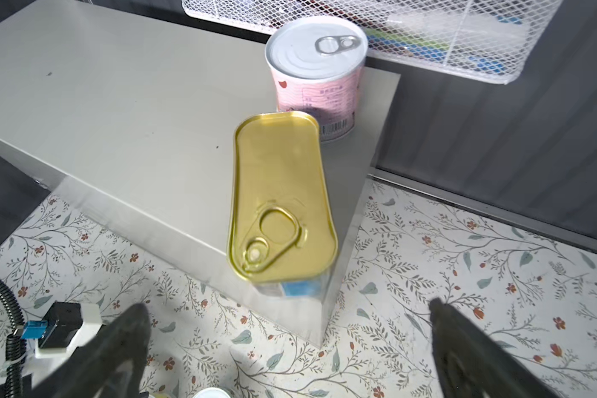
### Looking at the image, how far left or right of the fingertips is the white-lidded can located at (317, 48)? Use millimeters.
21 mm to the right.

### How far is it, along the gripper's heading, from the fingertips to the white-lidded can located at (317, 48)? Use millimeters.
161 mm or so.

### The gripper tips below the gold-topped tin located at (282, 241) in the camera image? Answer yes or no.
Yes.

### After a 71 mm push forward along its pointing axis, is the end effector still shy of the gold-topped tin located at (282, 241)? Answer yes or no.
no

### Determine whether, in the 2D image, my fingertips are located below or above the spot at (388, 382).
The fingertips appear above the spot at (388, 382) in the 2D image.

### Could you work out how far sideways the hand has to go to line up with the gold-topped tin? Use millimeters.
Just about 3 mm to the left.

